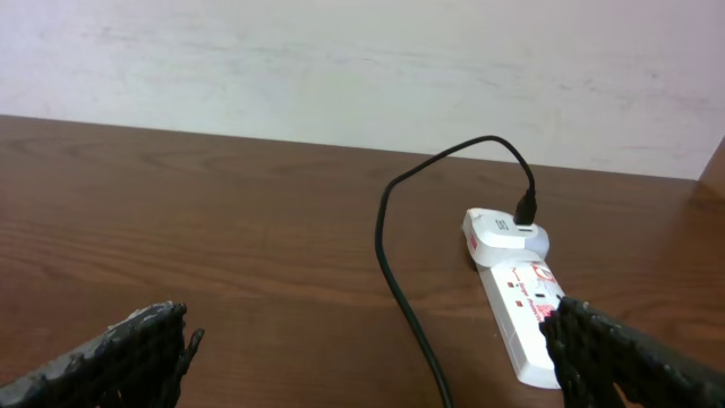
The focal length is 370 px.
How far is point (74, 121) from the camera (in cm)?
60.9
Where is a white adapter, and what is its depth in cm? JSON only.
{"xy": [506, 245], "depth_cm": 32.8}
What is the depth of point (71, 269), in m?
0.327
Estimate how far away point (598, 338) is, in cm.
7.8
